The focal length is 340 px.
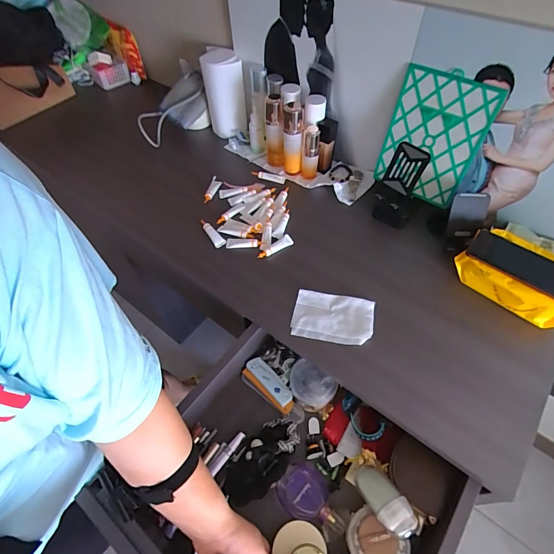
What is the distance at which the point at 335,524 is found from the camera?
51.2 centimetres

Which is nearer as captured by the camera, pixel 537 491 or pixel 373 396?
pixel 373 396

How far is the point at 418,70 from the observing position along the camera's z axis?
607 millimetres

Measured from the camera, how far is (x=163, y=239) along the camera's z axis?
737 millimetres

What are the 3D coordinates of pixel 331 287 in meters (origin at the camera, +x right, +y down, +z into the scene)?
(0.101, 0.019, 0.637)

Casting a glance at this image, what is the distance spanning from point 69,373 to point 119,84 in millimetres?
1182

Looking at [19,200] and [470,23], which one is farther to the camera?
[470,23]

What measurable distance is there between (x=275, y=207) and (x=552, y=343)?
0.565 metres

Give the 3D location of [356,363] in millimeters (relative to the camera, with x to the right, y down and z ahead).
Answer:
(130, 141, 558)

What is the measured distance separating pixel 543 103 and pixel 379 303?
401 mm

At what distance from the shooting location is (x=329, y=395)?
590 millimetres

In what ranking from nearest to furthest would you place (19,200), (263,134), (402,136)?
(19,200) → (402,136) → (263,134)

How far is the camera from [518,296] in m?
0.571

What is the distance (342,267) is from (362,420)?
280 mm

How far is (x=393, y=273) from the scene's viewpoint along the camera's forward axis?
2.183 ft

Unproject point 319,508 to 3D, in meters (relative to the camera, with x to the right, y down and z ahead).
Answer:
(0.065, 0.355, 0.525)

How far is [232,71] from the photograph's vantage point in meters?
0.814

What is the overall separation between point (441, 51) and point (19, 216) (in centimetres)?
66.1

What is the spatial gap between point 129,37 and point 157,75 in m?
0.130

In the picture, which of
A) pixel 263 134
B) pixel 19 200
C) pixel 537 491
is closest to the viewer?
pixel 19 200

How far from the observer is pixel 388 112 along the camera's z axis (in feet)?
2.452

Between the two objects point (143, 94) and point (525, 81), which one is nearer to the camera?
point (525, 81)

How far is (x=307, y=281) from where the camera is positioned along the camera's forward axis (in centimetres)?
64.8
